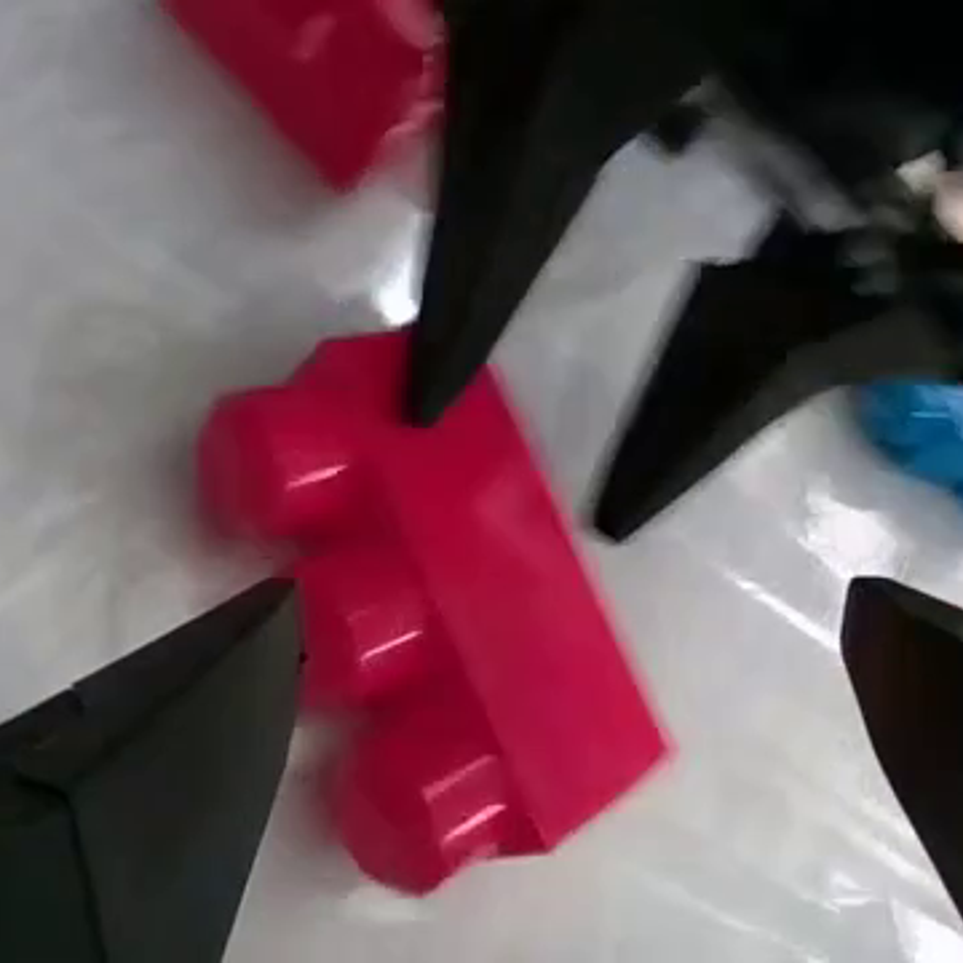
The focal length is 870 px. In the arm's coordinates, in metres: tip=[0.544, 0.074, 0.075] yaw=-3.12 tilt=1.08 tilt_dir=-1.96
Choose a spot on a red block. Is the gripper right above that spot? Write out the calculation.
Red block: pixel (461, 643)
Going straight down, the gripper lands at: (371, 729)
Gap right in the picture ≈ 0.008 m
Gap up in the picture ≈ 0.014 m
Picture right, in the arm's axes = (cos(yaw), sin(yaw)) = (cos(-3.12), sin(-3.12)) = (-1.000, -0.022)
Picture up, in the arm's axes = (-sin(yaw), cos(yaw)) = (0.022, -1.000)
Move = gap right × picture right + gap up × picture up = 0.008 × (-1.000, -0.022) + 0.014 × (0.022, -1.000) = (-0.008, -0.014) m
New position = tip + move = (0.544, 0.074) + (-0.008, -0.014) = (0.536, 0.060) m
Distance to move = √((-0.008)² + (-0.014)²) = 0.016 m
Lined up (within 0.02 m)? 0.016 < 0.02, so yes
